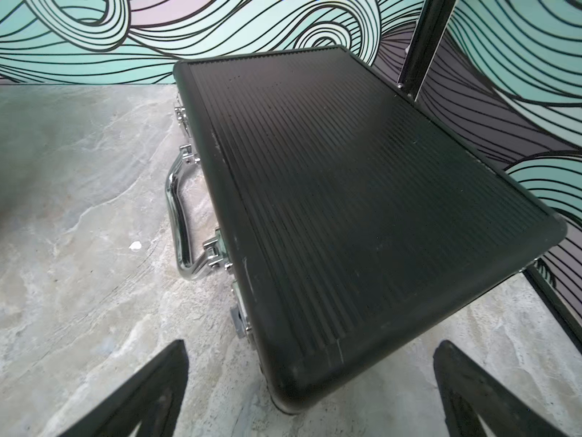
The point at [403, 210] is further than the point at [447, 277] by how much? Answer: 23 mm
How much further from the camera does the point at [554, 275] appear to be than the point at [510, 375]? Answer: 85 mm
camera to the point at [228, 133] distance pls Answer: 185 mm
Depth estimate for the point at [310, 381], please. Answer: 97 mm
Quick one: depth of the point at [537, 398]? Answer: 149 mm
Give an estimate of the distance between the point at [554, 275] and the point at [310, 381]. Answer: 305 mm
